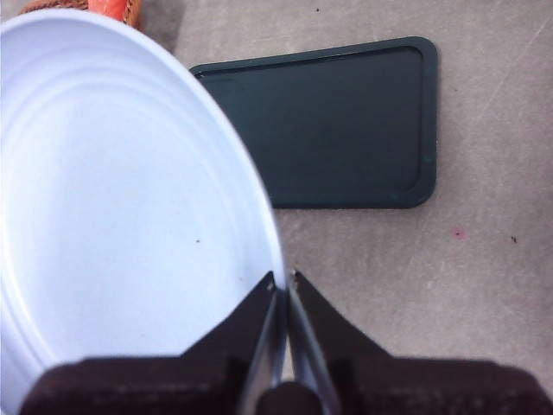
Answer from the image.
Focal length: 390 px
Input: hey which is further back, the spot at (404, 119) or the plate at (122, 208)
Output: The spot at (404, 119)
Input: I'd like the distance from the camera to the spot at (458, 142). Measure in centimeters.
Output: About 32.3 cm
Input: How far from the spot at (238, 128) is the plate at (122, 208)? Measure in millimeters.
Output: About 242 mm
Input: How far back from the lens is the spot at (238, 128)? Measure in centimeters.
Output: About 39.9 cm
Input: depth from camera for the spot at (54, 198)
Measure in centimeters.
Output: About 18.3 cm
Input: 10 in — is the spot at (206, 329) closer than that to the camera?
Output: Yes
